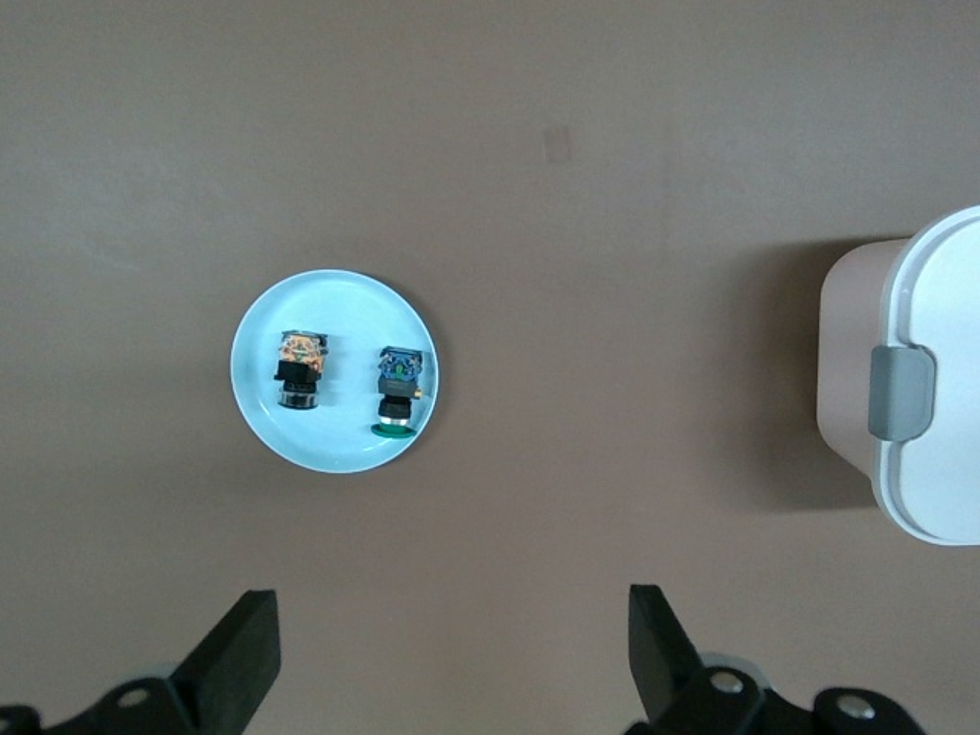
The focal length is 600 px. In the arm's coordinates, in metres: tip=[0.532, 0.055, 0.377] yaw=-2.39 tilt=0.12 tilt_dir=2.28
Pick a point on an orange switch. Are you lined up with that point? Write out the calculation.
Orange switch: pixel (299, 368)
Where the gripper would land: (485, 354)
Error right in the image ≈ -0.159 m
Error up in the image ≈ -0.003 m
Image right, in the arm's axes = (cos(yaw), sin(yaw)) = (cos(-2.39), sin(-2.39)) = (-0.731, -0.683)
Image up, in the arm's axes = (-sin(yaw), cos(yaw)) = (0.683, -0.731)
Move = error right · image right + error up · image up = -0.159 · (-0.731, -0.683) + (-0.003) · (0.683, -0.731) = (0.114, 0.111) m
Goal = tip + move = (0.532, 0.055) + (0.114, 0.111) = (0.646, 0.166) m
Distance to move = √(0.114² + 0.111²) = 0.159 m
Lined up (within 0.02 m)? 0.159 ≥ 0.02, so no
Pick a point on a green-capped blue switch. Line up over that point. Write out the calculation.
Green-capped blue switch: pixel (400, 391)
Where the gripper would land: (485, 354)
Error right in the image ≈ -0.074 m
Error up in the image ≈ -0.025 m
Image right, in the arm's axes = (cos(yaw), sin(yaw)) = (cos(-2.39), sin(-2.39)) = (-0.731, -0.683)
Image up, in the arm's axes = (-sin(yaw), cos(yaw)) = (0.683, -0.731)
Move = error right · image right + error up · image up = -0.074 · (-0.731, -0.683) + (-0.025) · (0.683, -0.731) = (0.037, 0.069) m
Goal = tip + move = (0.532, 0.055) + (0.037, 0.069) = (0.569, 0.124) m
Distance to move = √(0.037² + 0.069²) = 0.078 m
Lined up before the move (within 0.02 m)? 0.078 ≥ 0.02, so no
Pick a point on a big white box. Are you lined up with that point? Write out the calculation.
Big white box: pixel (925, 352)
Where the gripper would land: (485, 354)
Error right in the image ≈ 0.294 m
Error up in the image ≈ 0.023 m
Image right, in the arm's axes = (cos(yaw), sin(yaw)) = (cos(-2.39), sin(-2.39)) = (-0.731, -0.683)
Image up, in the arm's axes = (-sin(yaw), cos(yaw)) = (0.683, -0.731)
Move = error right · image right + error up · image up = 0.294 · (-0.731, -0.683) + 0.023 · (0.683, -0.731) = (-0.199, -0.218) m
Goal = tip + move = (0.532, 0.055) + (-0.199, -0.218) = (0.333, -0.163) m
Distance to move = √((-0.199)² + (-0.218)²) = 0.295 m
Lined up (within 0.02 m)? 0.295 ≥ 0.02, so no
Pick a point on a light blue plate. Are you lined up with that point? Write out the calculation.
Light blue plate: pixel (339, 449)
Where the gripper would land: (485, 354)
Error right in the image ≈ -0.138 m
Error up in the image ≈ -0.086 m
Image right, in the arm's axes = (cos(yaw), sin(yaw)) = (cos(-2.39), sin(-2.39)) = (-0.731, -0.683)
Image up, in the arm's axes = (-sin(yaw), cos(yaw)) = (0.683, -0.731)
Move = error right · image right + error up · image up = -0.138 · (-0.731, -0.683) + (-0.086) · (0.683, -0.731) = (0.042, 0.157) m
Goal = tip + move = (0.532, 0.055) + (0.042, 0.157) = (0.574, 0.212) m
Distance to move = √(0.042² + 0.157²) = 0.163 m
Lined up (within 0.02 m)? 0.163 ≥ 0.02, so no
